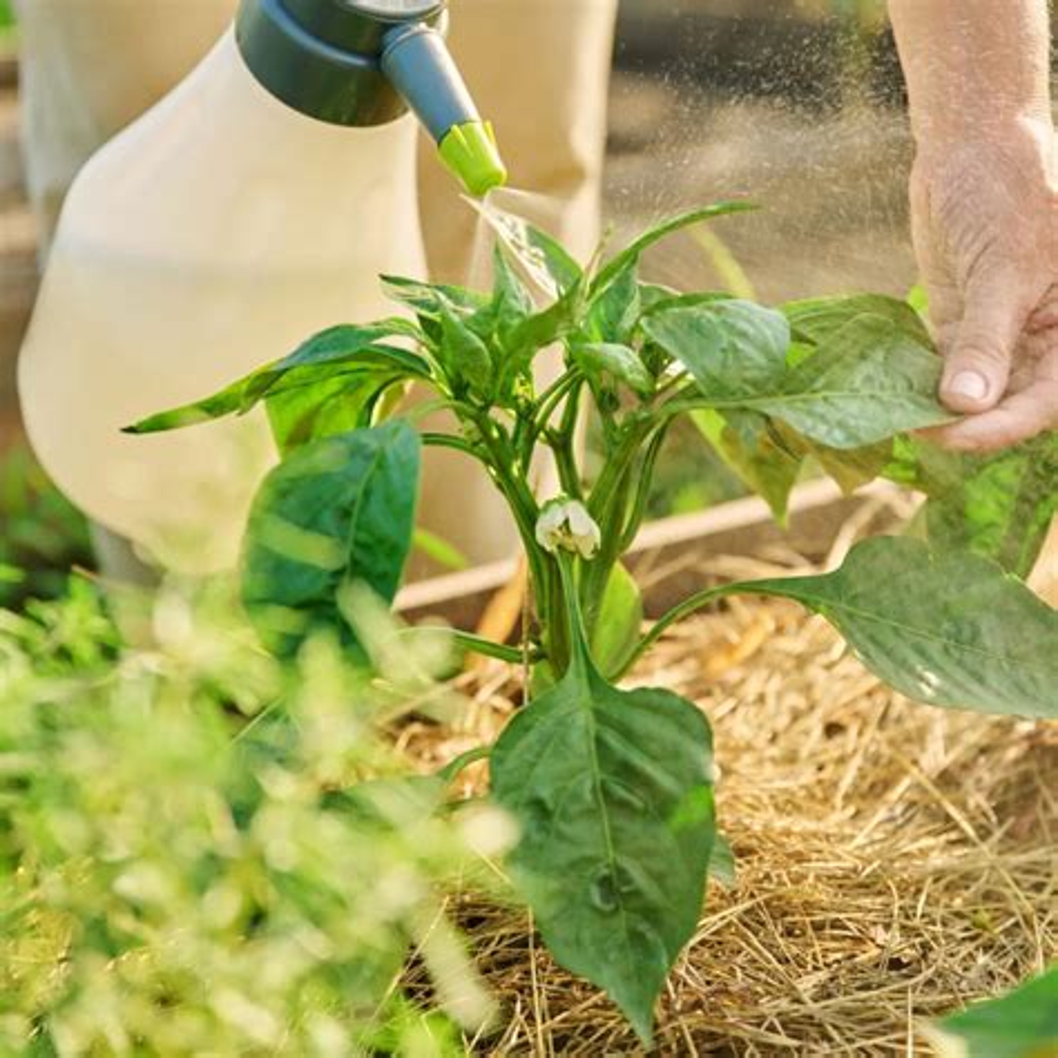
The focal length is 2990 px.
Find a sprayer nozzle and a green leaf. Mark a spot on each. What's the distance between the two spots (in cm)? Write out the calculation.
Sprayer nozzle: at (474, 157), depth ≈ 107.9 cm
Green leaf: at (612, 831), depth ≈ 100.9 cm
Offset in the image plane ≈ 24.1 cm
Depth offset = 107.9 − 100.9 = 7.0 cm
Total distance = √(offset in the image plane² + depth offset²) = √(24.1² + 7.0²) = 25.1 cm
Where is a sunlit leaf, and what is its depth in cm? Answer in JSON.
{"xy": [331, 530], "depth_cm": 101.1}
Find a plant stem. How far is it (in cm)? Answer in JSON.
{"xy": [677, 617], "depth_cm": 110.7}
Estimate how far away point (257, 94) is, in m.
1.150
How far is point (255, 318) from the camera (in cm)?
122.5
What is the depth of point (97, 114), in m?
1.388
